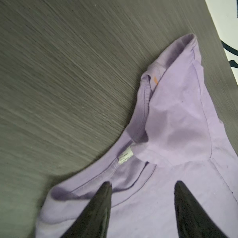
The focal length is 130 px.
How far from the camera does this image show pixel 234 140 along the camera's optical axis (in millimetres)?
342

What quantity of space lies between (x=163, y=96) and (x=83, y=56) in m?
0.118

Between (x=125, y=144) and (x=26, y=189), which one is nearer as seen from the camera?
(x=26, y=189)

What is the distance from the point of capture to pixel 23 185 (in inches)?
5.64

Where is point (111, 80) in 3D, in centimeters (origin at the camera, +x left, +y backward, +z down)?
(0.8, -16.5, -4.4)

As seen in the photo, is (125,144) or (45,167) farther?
(125,144)

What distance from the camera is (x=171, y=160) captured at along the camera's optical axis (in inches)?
7.51

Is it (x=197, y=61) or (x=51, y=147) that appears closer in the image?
(x=51, y=147)

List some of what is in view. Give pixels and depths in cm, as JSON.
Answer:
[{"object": "white neck label", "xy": [125, 157], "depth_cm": 18.4}]

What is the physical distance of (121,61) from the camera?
0.547ft

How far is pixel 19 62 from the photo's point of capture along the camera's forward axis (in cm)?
12.9

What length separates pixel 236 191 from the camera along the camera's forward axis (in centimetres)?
38.4

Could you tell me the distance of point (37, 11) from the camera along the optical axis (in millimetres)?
129

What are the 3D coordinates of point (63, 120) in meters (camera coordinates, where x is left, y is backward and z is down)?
(0.055, -0.149, 0.001)

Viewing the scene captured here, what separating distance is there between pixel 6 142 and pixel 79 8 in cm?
13.6

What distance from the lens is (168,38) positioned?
0.192 metres

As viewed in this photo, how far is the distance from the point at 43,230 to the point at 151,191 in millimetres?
144

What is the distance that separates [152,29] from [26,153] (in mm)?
201
